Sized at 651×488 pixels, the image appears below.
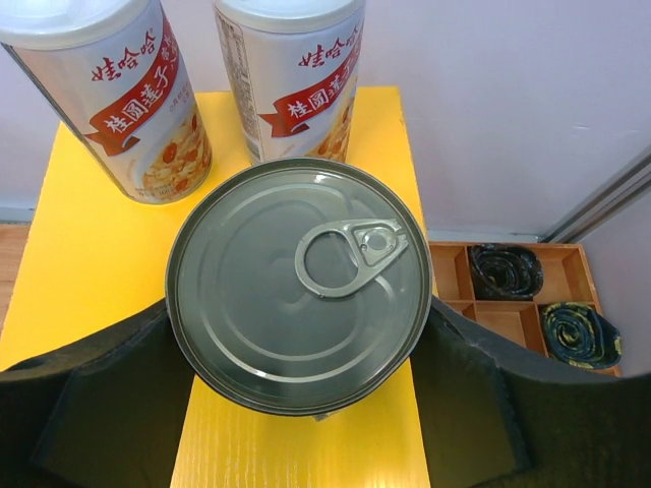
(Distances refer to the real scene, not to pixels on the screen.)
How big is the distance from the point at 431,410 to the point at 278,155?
15.2 cm

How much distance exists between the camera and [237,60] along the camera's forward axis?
0.169 metres

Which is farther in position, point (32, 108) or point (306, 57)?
point (32, 108)

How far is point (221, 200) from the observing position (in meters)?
0.117

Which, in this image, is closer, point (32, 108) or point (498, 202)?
point (32, 108)

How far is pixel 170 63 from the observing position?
178 mm

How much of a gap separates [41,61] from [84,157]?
123 millimetres

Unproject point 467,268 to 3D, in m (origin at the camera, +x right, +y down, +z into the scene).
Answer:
(0.202, 0.039, 0.551)

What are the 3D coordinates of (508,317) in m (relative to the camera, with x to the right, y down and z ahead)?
(0.264, 0.109, 0.559)

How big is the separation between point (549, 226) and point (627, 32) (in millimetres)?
347

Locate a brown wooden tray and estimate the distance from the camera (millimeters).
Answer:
(509, 300), 533 millimeters

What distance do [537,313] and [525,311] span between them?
0.021 m

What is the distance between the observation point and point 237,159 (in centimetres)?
25.9

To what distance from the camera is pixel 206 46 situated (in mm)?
354

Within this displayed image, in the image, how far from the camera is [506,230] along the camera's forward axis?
631 millimetres

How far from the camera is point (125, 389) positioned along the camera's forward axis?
0.087 meters

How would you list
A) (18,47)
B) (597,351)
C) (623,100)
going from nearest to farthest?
1. (18,47)
2. (623,100)
3. (597,351)

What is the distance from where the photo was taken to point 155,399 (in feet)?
0.334
